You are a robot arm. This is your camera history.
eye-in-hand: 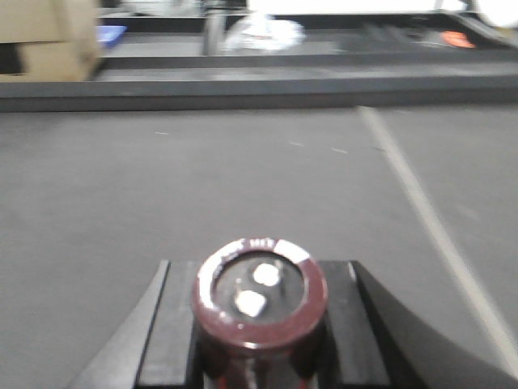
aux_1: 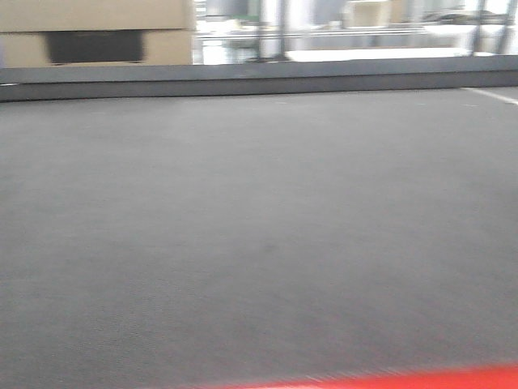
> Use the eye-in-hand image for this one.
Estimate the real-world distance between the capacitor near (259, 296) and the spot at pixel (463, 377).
0.042 m
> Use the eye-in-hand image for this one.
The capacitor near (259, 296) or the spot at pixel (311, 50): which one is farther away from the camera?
the spot at pixel (311, 50)
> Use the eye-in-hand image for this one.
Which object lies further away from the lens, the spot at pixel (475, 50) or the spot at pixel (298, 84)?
the spot at pixel (475, 50)
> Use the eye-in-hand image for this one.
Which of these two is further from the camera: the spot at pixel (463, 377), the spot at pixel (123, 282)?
the spot at pixel (123, 282)
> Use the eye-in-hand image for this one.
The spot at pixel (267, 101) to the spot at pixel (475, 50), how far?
0.671 m
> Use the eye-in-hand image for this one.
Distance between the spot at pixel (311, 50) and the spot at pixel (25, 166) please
1.029 m
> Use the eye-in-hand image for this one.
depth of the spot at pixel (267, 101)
1.024 m
